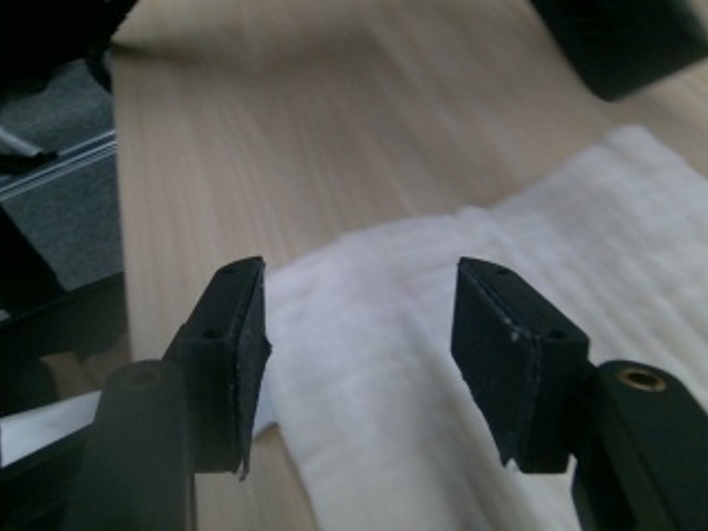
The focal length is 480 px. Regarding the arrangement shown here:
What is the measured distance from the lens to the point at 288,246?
0.18 m

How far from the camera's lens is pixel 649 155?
0.561 ft

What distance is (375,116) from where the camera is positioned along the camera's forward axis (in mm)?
201

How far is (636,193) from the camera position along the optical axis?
16.4cm

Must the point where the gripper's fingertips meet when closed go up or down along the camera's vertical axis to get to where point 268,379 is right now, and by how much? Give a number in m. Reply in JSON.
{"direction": "down", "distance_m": 0.030}

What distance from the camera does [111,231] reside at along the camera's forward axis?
1.06 meters

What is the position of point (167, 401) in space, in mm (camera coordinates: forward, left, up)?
(62, 25, -18)

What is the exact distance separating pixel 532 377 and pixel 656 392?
15 millimetres

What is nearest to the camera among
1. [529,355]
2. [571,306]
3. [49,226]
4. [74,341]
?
[529,355]

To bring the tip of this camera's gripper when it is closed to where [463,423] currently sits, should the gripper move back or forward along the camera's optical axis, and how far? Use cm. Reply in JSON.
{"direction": "forward", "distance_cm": 2.2}

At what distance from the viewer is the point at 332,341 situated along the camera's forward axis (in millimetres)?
154

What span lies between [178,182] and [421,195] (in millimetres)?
103

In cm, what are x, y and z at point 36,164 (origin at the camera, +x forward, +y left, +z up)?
(118.9, 82.9, 26.3)

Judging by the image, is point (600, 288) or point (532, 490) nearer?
point (532, 490)

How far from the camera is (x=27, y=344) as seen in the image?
0.35m

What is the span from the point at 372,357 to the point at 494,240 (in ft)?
0.18

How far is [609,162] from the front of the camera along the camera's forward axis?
17.2cm

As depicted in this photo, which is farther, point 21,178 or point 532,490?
point 21,178

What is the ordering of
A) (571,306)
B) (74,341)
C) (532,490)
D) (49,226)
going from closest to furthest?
(532,490)
(571,306)
(74,341)
(49,226)

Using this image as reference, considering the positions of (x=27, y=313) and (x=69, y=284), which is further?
(x=69, y=284)

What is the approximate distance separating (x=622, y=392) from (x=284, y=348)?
10.9 cm

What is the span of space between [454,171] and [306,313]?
76 millimetres

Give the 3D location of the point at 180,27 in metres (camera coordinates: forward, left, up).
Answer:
(0.260, 0.097, 0.133)

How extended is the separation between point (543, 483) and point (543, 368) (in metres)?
0.07

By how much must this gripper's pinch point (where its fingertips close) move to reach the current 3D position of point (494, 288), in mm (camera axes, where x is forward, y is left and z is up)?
(-26, -24, 2)

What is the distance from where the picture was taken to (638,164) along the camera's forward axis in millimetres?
169

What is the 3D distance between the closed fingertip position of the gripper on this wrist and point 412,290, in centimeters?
4.9
